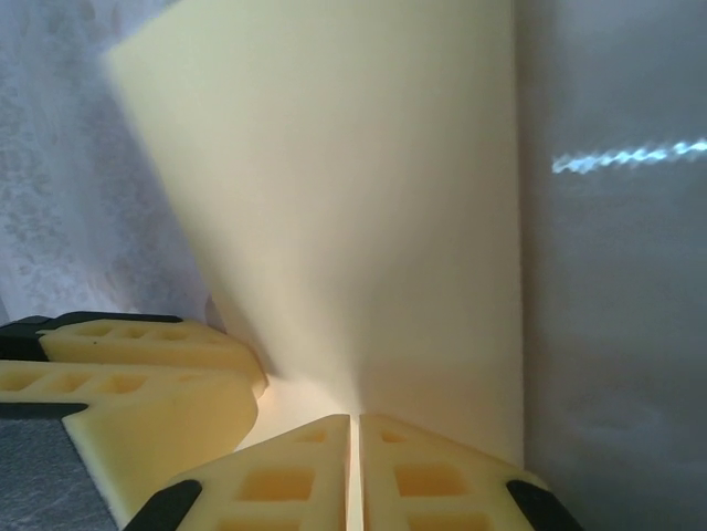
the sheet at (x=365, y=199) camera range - 2.9 inches
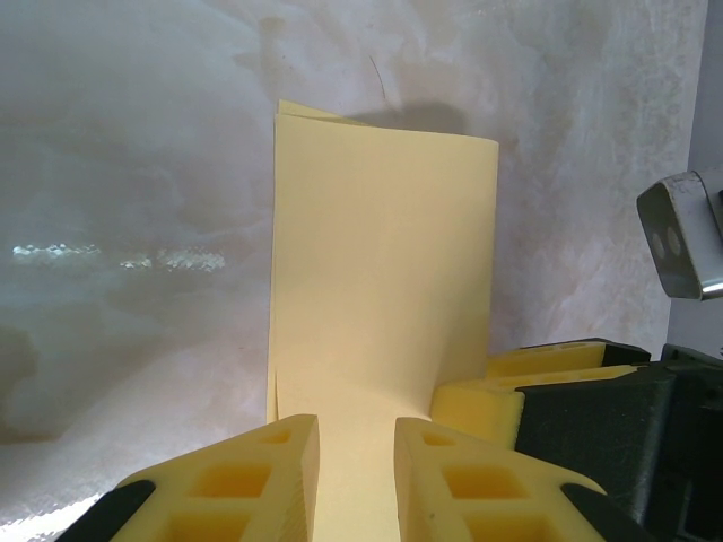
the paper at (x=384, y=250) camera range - 5.8 inches
